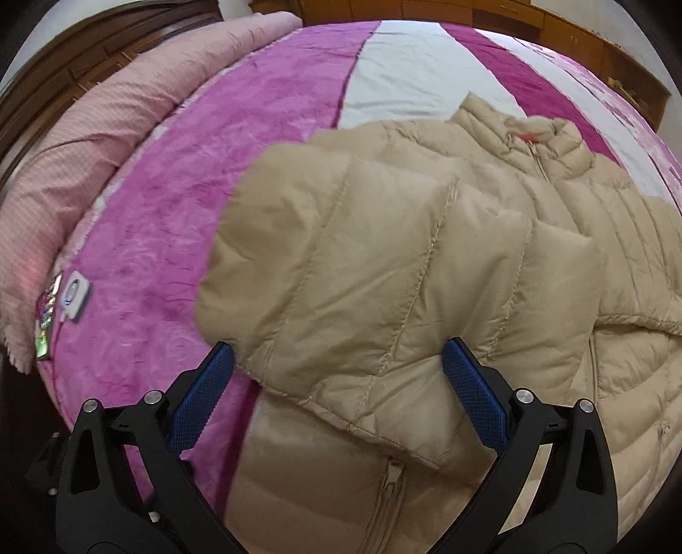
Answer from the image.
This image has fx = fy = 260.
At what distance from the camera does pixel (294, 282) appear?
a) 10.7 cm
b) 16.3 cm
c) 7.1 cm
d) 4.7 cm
a
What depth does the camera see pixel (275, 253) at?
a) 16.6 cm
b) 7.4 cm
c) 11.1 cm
c
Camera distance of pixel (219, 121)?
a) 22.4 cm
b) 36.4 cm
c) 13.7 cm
b
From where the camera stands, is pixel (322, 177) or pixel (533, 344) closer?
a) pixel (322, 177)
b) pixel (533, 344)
b
